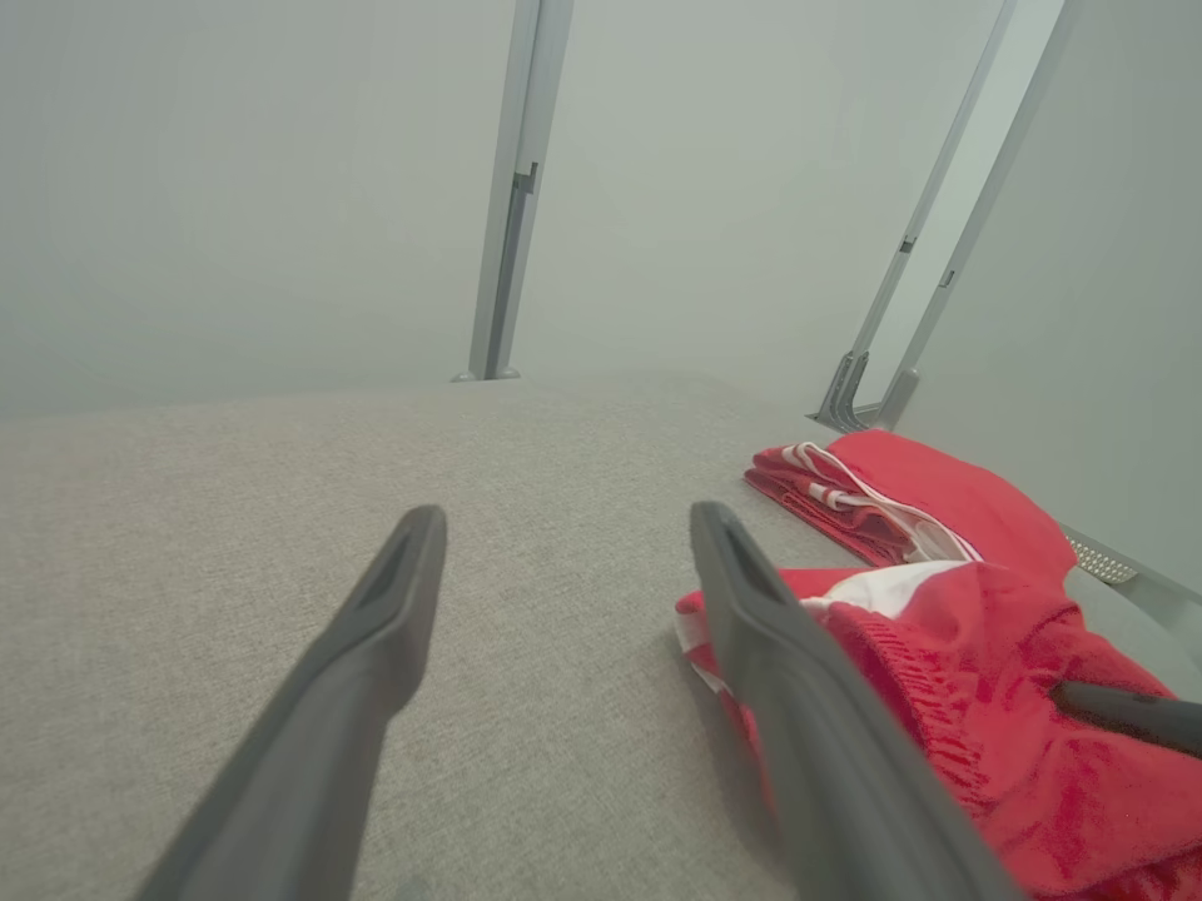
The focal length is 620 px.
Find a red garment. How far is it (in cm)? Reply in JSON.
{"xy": [964, 504], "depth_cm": 37.4}
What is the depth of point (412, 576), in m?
0.084
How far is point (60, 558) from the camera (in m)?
0.224
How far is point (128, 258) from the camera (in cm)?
51.6
